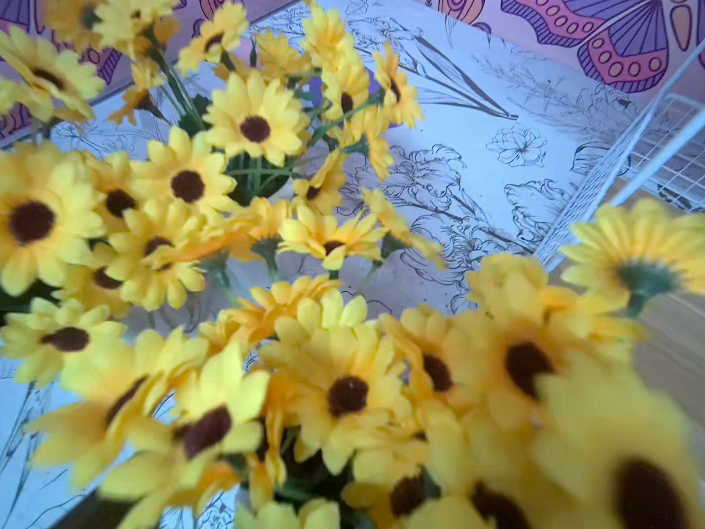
How far does the point at <545, 492> lie from the point of view of this shot? In centimetres, please. Roughly is fine. Reply in plain English.
Answer: The camera depth at the point at <545, 492> is 6 cm.
Please determine how far apart the point at <159, 473> and the point at <186, 163> are. In centimetres, please. Roughly is fine. Reply in plain English.
Answer: As the crow flies, the point at <159, 473> to the point at <186, 163> is 10 cm.
From the viewpoint of this shot, is the point at <44, 287> under 20 cm away? (yes/no)
Answer: yes
Which is farther from the spot the photo was taken from, the point at <159, 473> or the point at <565, 130>? Reply in plain English.
Answer: Given the point at <159, 473> and the point at <565, 130>, the farther one from the lens is the point at <565, 130>.
farther from camera: the point at <186, 163> or the point at <570, 124>? Reply in plain English.
Answer: Ranking the point at <186, 163> and the point at <570, 124> by depth, the farther comes out as the point at <570, 124>.
Can you tell how far the point at <149, 335> is from the camera? In centimetres, please. Roughly is fine. Reply in plain English.
Answer: The camera is separated from the point at <149, 335> by 9 cm.
